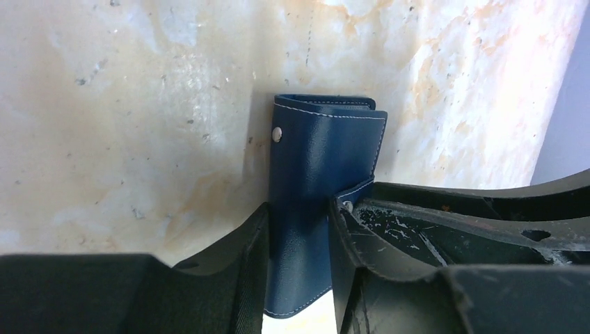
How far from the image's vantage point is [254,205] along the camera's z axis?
14.8cm

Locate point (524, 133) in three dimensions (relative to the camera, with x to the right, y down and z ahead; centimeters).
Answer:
(30.4, -4.5, 40.3)

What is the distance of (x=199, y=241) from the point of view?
5.27 inches

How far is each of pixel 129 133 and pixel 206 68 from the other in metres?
0.036

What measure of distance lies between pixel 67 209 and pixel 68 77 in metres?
0.043

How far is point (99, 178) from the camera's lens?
0.334 feet

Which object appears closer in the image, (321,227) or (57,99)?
(57,99)

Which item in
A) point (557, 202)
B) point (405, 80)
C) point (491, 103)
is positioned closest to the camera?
point (557, 202)

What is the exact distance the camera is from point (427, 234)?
14.5 cm

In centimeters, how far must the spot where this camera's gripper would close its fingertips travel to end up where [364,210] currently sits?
3.5

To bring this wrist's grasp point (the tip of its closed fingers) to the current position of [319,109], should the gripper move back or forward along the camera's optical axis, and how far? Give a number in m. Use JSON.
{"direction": "back", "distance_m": 0.027}

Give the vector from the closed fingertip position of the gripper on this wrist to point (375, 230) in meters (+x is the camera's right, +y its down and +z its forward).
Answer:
(0.040, 0.014, 0.009)

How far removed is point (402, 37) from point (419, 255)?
12.7 cm

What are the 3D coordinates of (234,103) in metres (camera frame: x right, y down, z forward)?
(-0.027, -0.027, 0.125)

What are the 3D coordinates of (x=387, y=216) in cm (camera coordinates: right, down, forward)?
(4.4, 2.5, 15.3)

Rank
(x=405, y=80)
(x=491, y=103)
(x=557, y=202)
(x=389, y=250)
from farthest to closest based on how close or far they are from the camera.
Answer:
(x=491, y=103) → (x=405, y=80) → (x=557, y=202) → (x=389, y=250)

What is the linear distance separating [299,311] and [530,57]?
1.211 feet

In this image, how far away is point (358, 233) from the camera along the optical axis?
0.099 m

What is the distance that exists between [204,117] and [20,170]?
0.191 feet

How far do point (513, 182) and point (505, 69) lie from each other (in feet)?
0.715

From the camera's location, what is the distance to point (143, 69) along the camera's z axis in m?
0.101

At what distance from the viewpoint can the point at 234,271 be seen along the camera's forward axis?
6.4 cm

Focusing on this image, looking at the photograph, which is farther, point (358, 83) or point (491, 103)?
point (491, 103)

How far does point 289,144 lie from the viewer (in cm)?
12.6

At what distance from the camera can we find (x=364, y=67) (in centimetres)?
16.9

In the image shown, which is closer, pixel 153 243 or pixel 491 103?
pixel 153 243

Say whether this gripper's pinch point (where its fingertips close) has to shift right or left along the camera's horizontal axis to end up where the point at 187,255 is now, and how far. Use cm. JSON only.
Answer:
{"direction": "left", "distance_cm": 5.0}
